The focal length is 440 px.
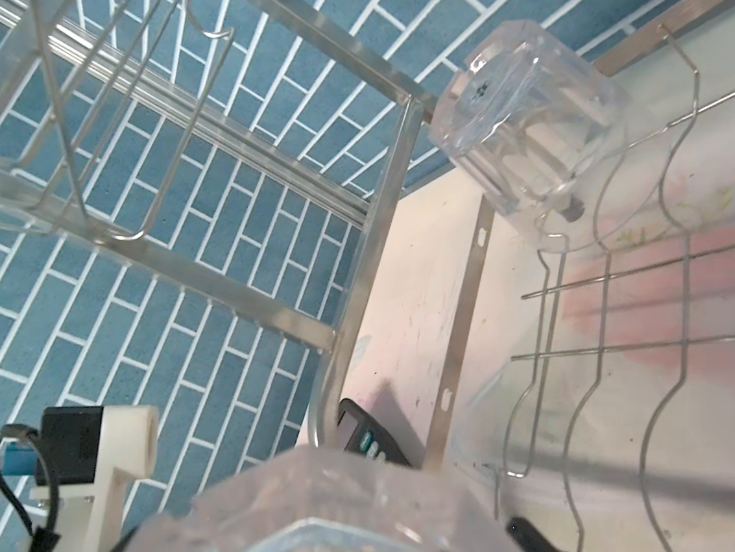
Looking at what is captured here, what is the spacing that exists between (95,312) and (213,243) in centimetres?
18.0

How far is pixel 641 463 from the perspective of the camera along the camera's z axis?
0.229 metres

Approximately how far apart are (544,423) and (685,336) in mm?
88

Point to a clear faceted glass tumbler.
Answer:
(322, 534)

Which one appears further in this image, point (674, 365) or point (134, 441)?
point (674, 365)

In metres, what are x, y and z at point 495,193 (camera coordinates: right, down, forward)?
(0.069, -0.041, 0.251)

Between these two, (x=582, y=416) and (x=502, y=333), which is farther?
(x=502, y=333)

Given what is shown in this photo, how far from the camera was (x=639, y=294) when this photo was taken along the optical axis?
269mm

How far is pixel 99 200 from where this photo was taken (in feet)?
1.839

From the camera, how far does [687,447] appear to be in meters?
0.216

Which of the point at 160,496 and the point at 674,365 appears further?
the point at 160,496

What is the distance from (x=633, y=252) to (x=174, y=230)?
540 millimetres

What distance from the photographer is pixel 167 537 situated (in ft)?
0.233

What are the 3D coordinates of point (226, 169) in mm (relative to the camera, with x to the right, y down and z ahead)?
(-216, -150, 655)

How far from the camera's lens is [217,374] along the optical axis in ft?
1.968

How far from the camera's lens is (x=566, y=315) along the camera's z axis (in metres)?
0.305

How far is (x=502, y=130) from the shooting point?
8.70 inches

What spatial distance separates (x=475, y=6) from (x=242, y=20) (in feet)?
0.806
